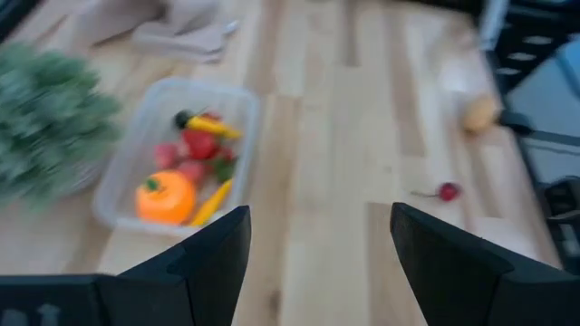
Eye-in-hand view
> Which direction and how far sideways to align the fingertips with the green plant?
left 7.8 in
